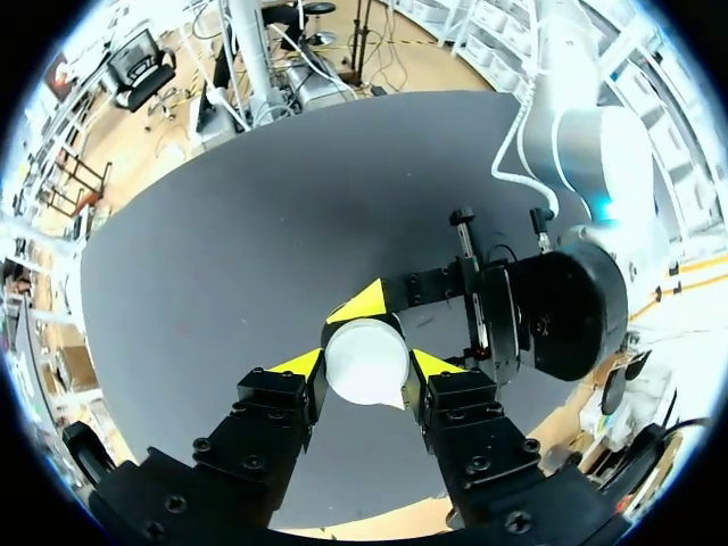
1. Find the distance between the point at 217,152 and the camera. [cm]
Approximately 32.5 centimeters.
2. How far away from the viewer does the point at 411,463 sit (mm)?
Approximately 264 millimeters.
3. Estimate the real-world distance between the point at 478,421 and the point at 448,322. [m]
Approximately 0.262 meters.
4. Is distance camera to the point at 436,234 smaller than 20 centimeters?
No.
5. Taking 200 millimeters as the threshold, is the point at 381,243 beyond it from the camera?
Yes.
